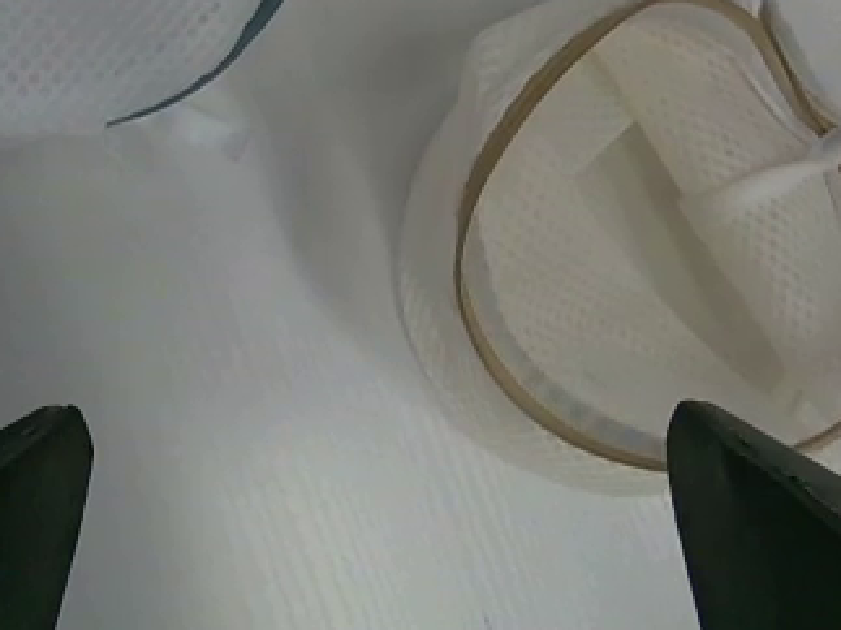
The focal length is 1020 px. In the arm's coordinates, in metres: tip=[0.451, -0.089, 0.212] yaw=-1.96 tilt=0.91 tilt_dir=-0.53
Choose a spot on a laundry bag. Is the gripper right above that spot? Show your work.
Laundry bag: pixel (654, 235)
Going straight down, the gripper lands at: (277, 376)
Error right in the picture ≈ 0.119 m
Error up in the picture ≈ 0.044 m
Picture right, in the arm's axes = (cos(yaw), sin(yaw)) = (cos(-1.96), sin(-1.96)) = (-0.379, -0.925)
Picture up, in the arm's axes = (-sin(yaw), cos(yaw)) = (0.925, -0.379)
Move = error right × picture right + error up × picture up = 0.119 × (-0.379, -0.925) + 0.044 × (0.925, -0.379) = (-0.004, -0.127) m
New position = tip + move = (0.451, -0.089) + (-0.004, -0.127) = (0.447, -0.216) m
Distance to move = √((-0.004)² + (-0.127)²) = 0.127 m
Lined up (within 0.02 m)? 0.127 ≥ 0.02, so no
